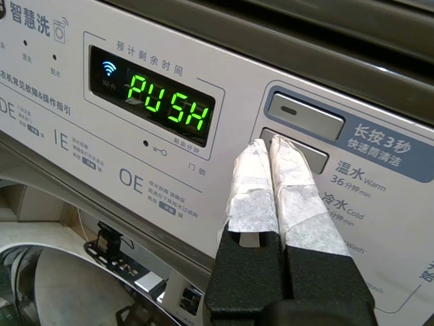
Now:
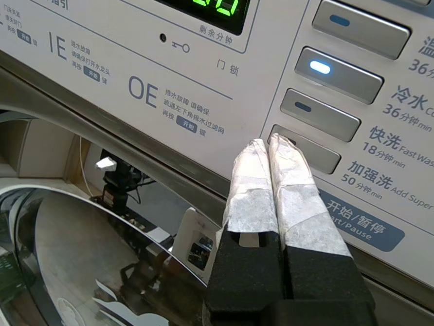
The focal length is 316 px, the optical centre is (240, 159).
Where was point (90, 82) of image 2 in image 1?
[88, 169]
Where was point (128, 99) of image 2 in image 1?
[119, 185]
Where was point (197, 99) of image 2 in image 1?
[174, 190]
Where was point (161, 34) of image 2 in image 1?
[144, 141]
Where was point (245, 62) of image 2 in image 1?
[210, 166]
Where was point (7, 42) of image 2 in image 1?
[18, 132]
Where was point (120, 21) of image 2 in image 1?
[112, 128]
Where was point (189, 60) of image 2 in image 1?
[168, 161]
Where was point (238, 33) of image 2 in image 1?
[203, 146]
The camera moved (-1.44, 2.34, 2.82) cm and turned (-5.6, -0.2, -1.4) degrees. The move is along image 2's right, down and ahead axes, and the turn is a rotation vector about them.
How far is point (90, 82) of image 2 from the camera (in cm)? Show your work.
Match in image 1: (88, 169)
Lens distortion: small
With the camera's turn undone = (88, 169) rotated by (5.6, 0.2, 1.4) degrees = (89, 134)
Disparity in y = 134 - 82 = 52 px
Pixels from centre = 134 - 159 = -25 px
Depth = (focal length * move down - pixels from centre * move ahead) / disparity = (316 * 2.34 - (-25) * 2.82) / 52 = (739.44 - (-70.5)) / 52 = 809.94 / 52 = 15.6 cm
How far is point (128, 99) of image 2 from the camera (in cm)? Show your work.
Match in image 1: (119, 185)
Lens distortion: small
With the camera's turn undone = (119, 185) rotated by (5.6, 0.2, 1.4) degrees = (120, 151)
Disparity in y = 151 - 99 = 52 px
Pixels from centre = 151 - 159 = -8 px
Depth = (focal length * move down - pixels from centre * move ahead) / disparity = (316 * 2.34 - (-8) * 2.82) / 52 = (739.44 - (-22.56)) / 52 = 762 / 52 = 14.7 cm
